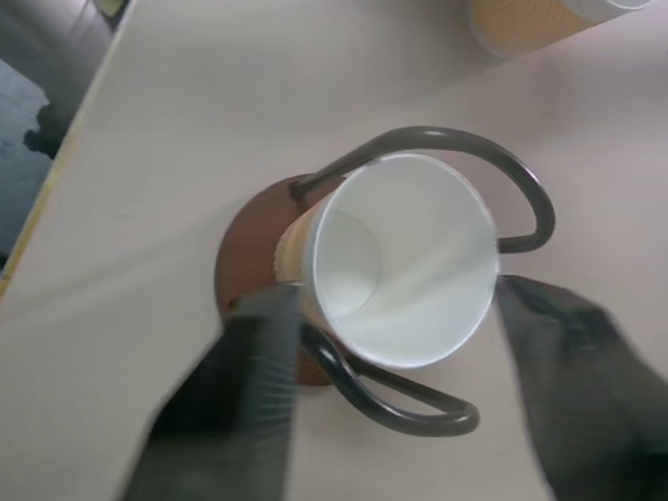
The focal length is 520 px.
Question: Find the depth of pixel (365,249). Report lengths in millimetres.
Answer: 249 millimetres.

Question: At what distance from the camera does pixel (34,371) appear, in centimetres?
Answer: 23 centimetres.

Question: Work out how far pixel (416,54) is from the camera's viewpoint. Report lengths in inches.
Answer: 12 inches.

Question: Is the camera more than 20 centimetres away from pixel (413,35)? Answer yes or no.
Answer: Yes.

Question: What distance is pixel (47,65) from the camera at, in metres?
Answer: 0.45 metres.

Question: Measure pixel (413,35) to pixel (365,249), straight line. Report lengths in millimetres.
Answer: 144 millimetres.

